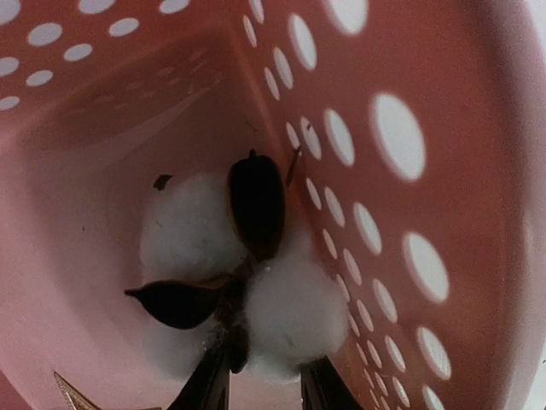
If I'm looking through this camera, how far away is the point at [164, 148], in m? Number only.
0.09
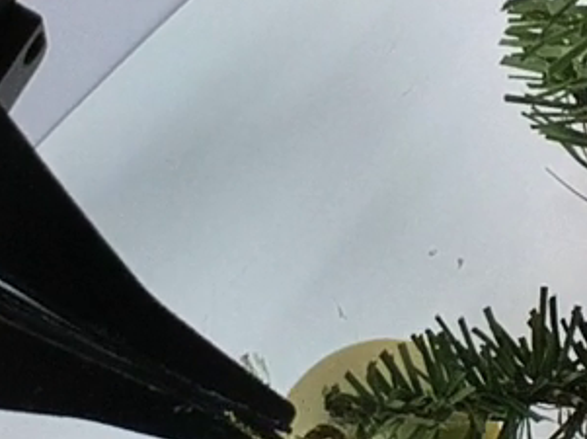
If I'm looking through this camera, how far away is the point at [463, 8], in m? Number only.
0.47
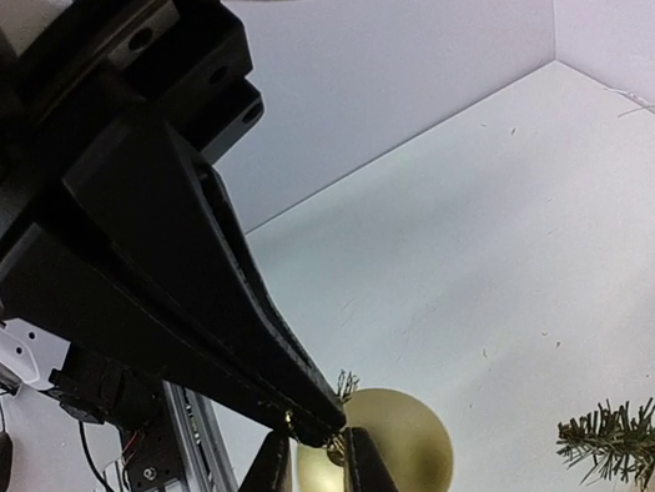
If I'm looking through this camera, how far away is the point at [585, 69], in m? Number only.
0.58
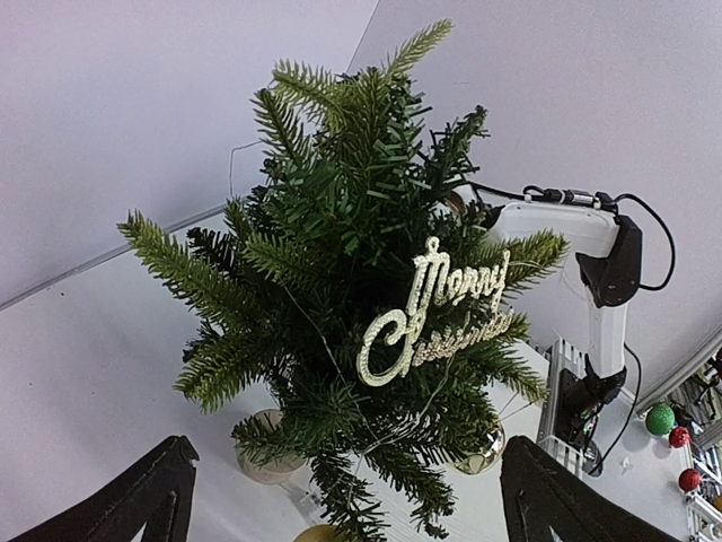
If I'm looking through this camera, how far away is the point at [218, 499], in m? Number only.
0.33
